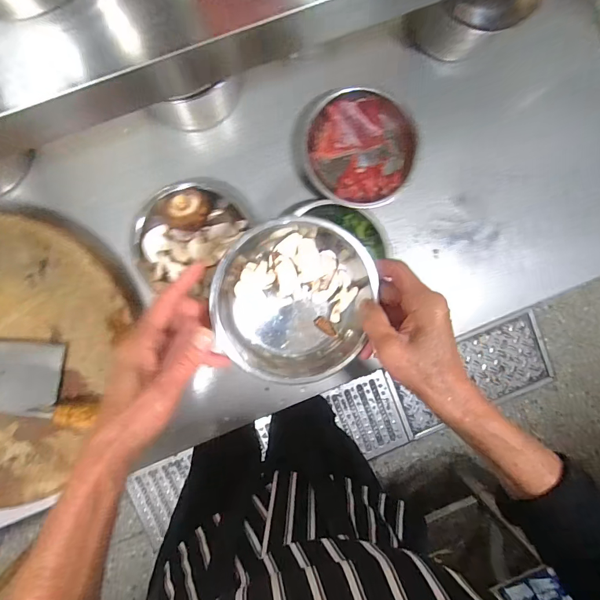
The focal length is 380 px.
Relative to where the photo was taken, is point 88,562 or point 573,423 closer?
point 88,562

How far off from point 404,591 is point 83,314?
414 mm

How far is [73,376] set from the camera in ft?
1.444

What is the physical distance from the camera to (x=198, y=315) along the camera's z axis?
359 millimetres

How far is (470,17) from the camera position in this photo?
0.461m

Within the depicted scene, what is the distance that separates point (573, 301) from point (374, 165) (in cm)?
126.4

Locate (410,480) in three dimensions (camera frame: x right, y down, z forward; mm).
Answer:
(390, 637, 1328)

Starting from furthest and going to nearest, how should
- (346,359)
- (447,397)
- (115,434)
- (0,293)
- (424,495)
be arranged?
(424,495) > (0,293) > (346,359) > (447,397) > (115,434)

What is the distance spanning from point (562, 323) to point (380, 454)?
32.29 inches

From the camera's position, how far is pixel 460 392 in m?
0.307

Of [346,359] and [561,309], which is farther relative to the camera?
[561,309]

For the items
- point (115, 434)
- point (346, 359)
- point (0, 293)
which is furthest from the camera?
point (0, 293)

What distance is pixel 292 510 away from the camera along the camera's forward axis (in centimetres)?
43.4

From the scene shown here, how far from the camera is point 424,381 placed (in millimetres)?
301

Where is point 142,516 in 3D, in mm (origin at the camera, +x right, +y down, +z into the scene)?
(-533, 733, 1269)

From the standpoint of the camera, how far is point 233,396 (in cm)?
50.3

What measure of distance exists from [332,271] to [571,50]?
0.575m

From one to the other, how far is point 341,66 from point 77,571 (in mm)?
589

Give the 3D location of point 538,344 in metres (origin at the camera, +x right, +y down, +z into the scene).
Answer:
(0.869, 0.164, 1.370)

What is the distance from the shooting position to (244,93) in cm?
47.9

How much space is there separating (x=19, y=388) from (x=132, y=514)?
107.4 cm

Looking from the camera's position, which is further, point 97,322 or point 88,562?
point 97,322

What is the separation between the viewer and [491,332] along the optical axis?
4.418ft
